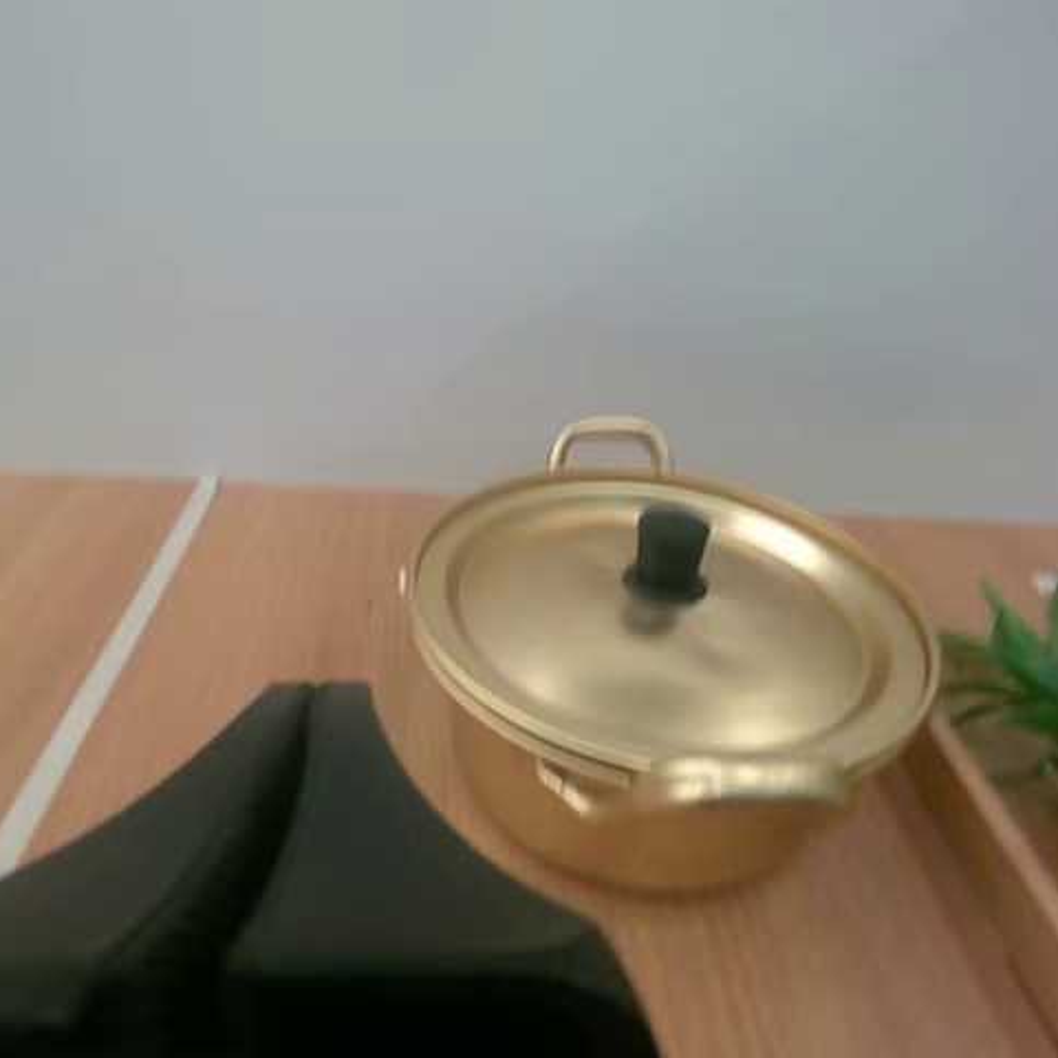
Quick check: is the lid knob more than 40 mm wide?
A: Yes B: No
B: No
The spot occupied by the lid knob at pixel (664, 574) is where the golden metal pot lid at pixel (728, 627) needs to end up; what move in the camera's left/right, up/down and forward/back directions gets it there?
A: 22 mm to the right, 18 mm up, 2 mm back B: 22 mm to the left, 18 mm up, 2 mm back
B: 22 mm to the left, 18 mm up, 2 mm back
